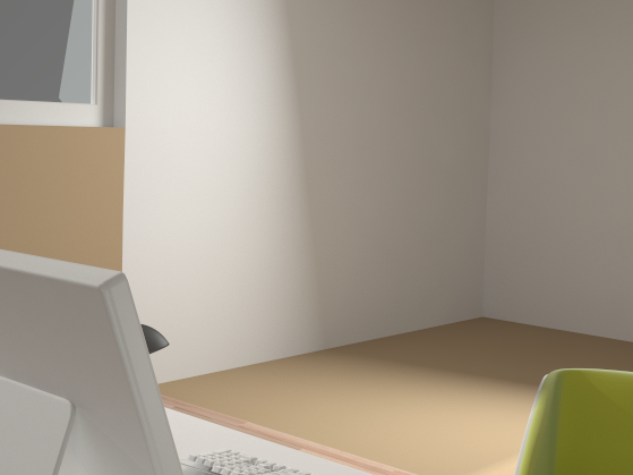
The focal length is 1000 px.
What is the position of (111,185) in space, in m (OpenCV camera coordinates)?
(-1.00, -0.25, 4.80)

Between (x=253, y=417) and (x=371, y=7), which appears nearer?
(x=253, y=417)

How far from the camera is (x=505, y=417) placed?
15.6ft

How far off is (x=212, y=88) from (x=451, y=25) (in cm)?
226

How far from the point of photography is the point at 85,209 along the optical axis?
4.70 m

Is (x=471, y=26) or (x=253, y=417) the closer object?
(x=253, y=417)

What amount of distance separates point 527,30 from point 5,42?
3.94 meters

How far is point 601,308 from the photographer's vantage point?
6.79m

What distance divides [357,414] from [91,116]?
1.91 m

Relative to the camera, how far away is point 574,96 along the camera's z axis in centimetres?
682

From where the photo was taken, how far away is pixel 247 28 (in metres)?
5.38

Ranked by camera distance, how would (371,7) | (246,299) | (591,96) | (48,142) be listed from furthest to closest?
1. (591,96)
2. (371,7)
3. (246,299)
4. (48,142)

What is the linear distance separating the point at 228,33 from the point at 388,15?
55.7 inches

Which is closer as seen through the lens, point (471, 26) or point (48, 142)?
point (48, 142)

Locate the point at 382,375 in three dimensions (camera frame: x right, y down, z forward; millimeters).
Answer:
(355, 748, 5489)

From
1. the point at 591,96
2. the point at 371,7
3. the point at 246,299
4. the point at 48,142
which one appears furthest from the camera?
the point at 591,96

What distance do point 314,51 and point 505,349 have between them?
7.19 feet

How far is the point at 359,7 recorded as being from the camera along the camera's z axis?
19.9 feet

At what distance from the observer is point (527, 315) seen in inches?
282

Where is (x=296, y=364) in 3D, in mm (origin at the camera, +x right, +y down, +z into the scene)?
(-118, 715, 5681)

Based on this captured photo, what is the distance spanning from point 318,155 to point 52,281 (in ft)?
15.6

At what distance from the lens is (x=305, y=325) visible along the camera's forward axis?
19.5ft

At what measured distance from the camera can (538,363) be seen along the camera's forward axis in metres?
5.93
